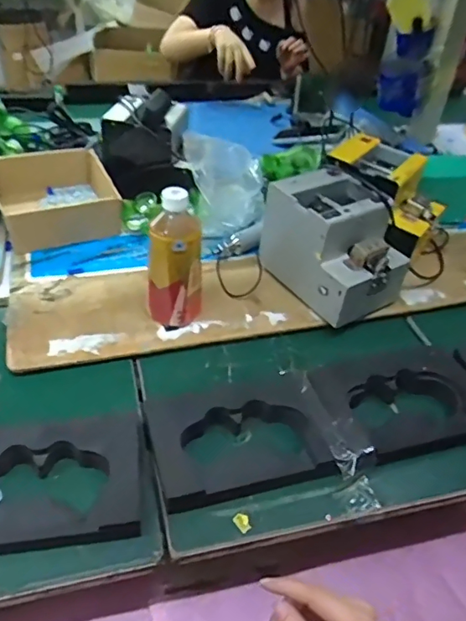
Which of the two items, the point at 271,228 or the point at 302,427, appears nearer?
the point at 302,427

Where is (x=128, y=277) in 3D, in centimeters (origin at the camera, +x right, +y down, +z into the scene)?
(-15.7, -4.9, 75.4)

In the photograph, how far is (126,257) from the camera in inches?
31.90

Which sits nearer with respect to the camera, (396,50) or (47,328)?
(47,328)

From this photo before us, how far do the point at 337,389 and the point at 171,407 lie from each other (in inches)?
7.78

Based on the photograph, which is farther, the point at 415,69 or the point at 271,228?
the point at 415,69

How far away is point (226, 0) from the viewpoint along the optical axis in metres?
1.527

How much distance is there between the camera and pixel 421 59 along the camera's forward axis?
1.177 meters

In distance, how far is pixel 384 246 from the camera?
68.4 centimetres

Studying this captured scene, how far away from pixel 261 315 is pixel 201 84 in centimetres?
106.0

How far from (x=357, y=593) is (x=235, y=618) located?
132 mm

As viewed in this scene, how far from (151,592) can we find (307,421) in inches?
9.74

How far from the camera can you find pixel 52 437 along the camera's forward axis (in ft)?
1.693

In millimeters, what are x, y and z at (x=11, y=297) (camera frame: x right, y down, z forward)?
(-314, -18, 705)

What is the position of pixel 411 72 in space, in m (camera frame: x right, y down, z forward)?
(0.426, -0.570, 1.227)

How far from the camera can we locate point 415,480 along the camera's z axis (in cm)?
55.0

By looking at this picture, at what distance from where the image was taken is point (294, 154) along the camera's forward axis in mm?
977

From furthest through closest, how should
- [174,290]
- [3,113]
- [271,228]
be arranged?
[3,113], [271,228], [174,290]

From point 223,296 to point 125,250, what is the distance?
19.0cm

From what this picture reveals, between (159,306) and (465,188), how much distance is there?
613 millimetres

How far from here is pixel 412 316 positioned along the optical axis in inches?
30.15

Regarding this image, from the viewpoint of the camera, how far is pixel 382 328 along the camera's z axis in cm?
74.2

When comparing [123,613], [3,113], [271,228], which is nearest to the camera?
[123,613]
